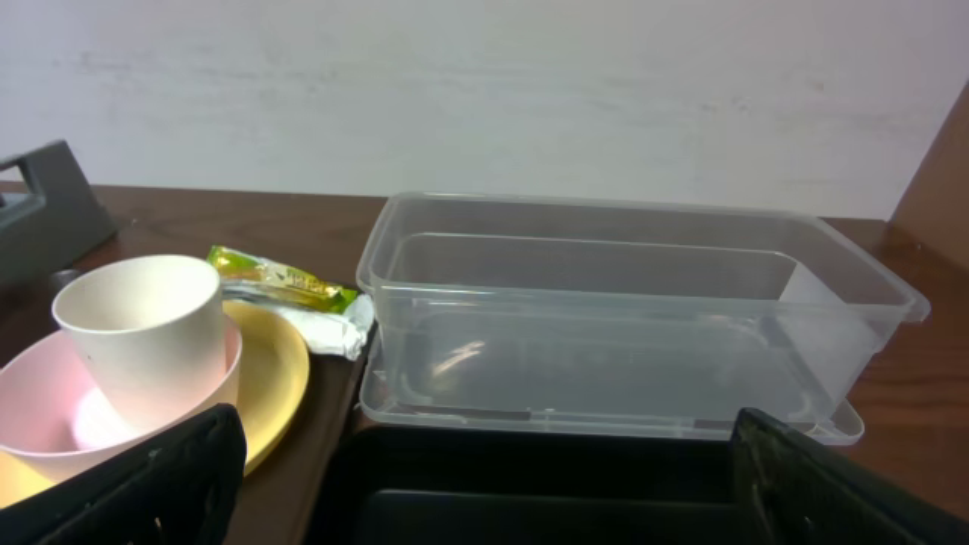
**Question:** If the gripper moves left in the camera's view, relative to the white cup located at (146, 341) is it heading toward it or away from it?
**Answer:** toward it

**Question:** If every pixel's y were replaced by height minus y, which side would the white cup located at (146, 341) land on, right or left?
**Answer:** left

